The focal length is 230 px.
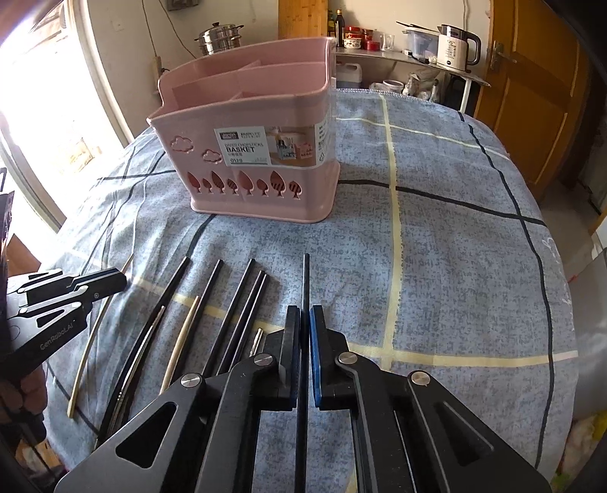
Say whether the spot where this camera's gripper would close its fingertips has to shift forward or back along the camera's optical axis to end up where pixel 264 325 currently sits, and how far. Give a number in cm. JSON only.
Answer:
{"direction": "forward", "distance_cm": 2.1}

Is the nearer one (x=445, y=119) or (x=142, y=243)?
(x=142, y=243)

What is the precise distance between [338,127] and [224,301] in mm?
270

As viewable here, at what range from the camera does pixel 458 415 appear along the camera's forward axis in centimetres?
4.1

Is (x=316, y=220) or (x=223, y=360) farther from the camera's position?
(x=316, y=220)

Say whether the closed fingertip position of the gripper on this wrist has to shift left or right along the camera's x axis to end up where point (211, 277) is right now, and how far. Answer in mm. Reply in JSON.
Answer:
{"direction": "left", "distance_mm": 71}

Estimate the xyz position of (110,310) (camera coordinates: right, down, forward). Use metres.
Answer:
(-0.183, 0.054, 0.163)

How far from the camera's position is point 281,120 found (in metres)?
0.126

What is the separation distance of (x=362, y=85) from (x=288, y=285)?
148.6 centimetres

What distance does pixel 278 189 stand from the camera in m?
0.184

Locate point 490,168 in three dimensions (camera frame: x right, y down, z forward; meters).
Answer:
(0.259, -0.119, 0.226)

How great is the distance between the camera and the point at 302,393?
10.5cm

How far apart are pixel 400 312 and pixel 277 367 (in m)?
0.103

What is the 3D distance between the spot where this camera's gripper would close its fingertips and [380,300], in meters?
0.056

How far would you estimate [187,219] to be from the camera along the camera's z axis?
215mm

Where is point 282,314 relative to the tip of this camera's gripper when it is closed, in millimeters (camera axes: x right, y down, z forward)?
(-14, 3, 24)

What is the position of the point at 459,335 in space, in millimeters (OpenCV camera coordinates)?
(108, 55, 127)

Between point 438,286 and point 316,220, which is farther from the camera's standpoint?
point 316,220

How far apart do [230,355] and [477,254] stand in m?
0.208

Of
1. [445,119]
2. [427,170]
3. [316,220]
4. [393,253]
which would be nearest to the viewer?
[393,253]

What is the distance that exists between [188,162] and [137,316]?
0.140 m

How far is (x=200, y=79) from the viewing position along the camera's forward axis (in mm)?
143

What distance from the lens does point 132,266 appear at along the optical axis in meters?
0.190

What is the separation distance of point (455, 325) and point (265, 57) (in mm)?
271

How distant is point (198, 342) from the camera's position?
0.146m

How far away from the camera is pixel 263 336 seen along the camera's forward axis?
146mm

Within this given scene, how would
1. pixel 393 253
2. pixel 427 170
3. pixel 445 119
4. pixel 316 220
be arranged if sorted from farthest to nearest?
pixel 445 119
pixel 427 170
pixel 316 220
pixel 393 253
